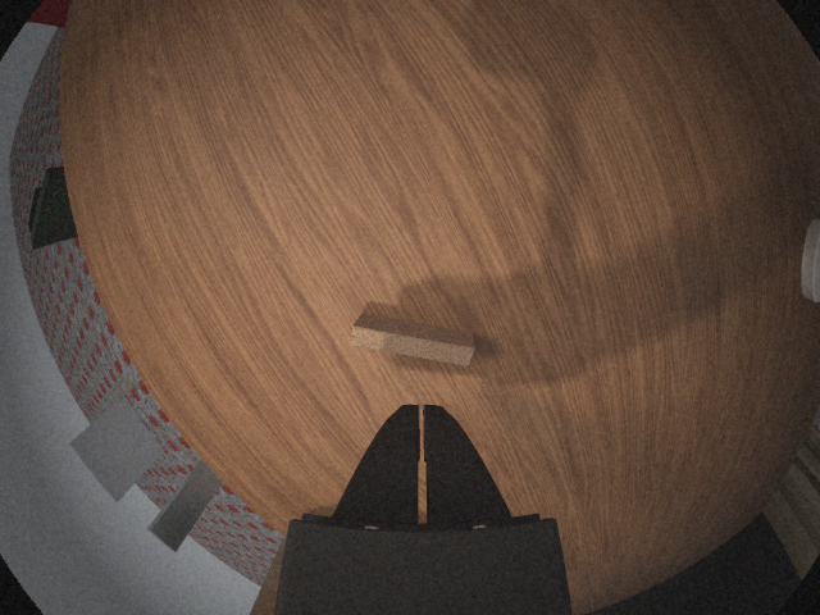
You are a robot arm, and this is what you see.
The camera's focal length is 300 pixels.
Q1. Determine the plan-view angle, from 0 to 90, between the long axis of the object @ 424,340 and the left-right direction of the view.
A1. Approx. 9°.

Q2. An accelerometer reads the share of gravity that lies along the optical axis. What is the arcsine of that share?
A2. Approx. 70°.

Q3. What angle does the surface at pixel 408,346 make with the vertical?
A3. Approx. 90°.

